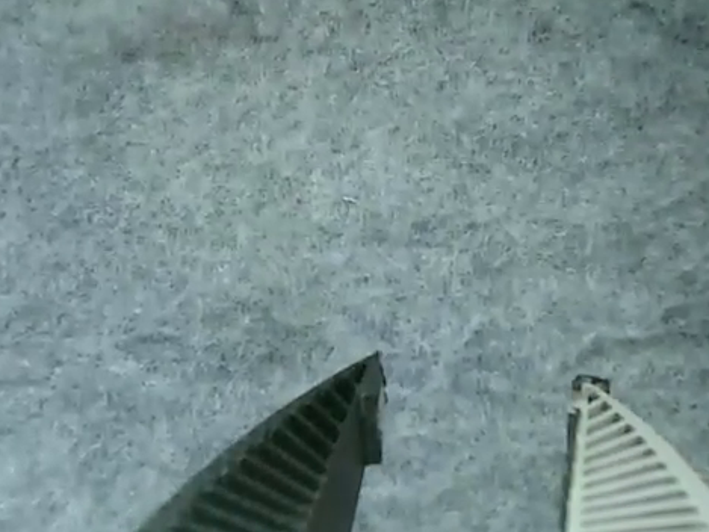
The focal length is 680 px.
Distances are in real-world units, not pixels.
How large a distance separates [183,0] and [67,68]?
0.117 feet

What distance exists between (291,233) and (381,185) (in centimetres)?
2.4

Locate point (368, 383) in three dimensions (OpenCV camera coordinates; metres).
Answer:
(0.002, 0.021, 0.123)

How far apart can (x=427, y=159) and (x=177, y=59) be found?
0.072 meters

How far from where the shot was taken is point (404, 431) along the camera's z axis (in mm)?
145

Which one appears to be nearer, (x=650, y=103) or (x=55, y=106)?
(x=650, y=103)

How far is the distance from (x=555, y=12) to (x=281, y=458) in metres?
0.128

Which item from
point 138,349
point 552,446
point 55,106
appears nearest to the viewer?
point 552,446

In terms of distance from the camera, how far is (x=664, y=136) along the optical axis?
0.154m

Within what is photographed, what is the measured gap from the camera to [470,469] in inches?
5.55

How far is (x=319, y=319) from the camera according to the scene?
0.156 metres

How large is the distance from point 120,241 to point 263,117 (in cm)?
4.6

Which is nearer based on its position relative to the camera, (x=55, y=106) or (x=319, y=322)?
(x=319, y=322)

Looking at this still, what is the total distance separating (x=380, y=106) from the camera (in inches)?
6.64

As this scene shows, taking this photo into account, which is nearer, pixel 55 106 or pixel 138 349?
pixel 138 349

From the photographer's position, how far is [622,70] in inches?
6.31

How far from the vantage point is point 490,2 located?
0.564 feet

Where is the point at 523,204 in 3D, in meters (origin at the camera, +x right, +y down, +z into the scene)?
(0.039, -0.014, 0.155)

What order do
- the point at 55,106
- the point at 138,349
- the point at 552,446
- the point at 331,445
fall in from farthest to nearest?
the point at 55,106 → the point at 138,349 → the point at 552,446 → the point at 331,445

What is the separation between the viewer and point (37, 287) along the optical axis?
0.171m

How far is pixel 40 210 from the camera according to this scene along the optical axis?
0.176 m

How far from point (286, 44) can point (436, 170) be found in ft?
0.174

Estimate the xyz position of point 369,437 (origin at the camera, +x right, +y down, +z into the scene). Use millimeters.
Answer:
(3, 31, 121)
